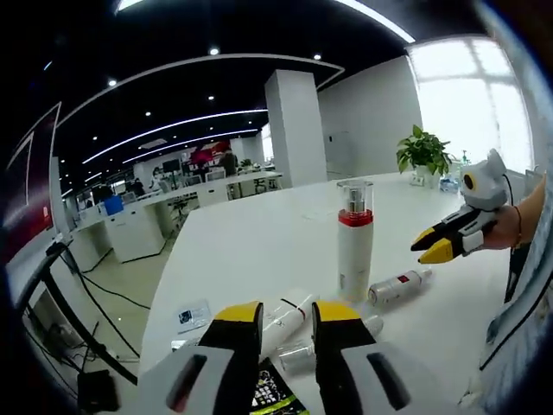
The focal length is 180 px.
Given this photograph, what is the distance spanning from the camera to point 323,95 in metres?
3.109

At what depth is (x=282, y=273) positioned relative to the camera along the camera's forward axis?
33.0 centimetres

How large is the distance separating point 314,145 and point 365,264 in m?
2.740

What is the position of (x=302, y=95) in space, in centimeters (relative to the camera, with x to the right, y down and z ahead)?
(27.9, -191.1, 235.8)

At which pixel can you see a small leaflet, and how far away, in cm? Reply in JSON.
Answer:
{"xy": [192, 315], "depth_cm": 23.5}

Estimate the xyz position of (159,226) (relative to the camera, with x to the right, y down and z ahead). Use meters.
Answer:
(-1.867, 0.106, 2.258)

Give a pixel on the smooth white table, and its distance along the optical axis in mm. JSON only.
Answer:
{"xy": [251, 250], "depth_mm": 432}

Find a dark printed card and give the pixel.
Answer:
(272, 393)

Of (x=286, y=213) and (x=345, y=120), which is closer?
(x=286, y=213)

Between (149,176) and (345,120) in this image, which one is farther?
(149,176)

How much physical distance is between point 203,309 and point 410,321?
30.9 cm

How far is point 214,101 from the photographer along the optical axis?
3.171 metres

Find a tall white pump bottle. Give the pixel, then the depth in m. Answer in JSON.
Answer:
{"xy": [355, 243], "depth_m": 0.213}

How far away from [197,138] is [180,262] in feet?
17.950

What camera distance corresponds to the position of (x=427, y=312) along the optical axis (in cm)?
17.1

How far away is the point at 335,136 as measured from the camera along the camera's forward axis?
313.6cm

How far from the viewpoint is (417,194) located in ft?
2.343

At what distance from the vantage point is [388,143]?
2.244 m

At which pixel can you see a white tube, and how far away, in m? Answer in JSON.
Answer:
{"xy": [289, 313], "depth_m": 0.203}

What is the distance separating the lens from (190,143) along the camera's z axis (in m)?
4.756

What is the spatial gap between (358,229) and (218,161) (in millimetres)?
4021

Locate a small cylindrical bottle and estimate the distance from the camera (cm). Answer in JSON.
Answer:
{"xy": [397, 287], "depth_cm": 20.6}

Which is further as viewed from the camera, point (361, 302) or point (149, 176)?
point (149, 176)
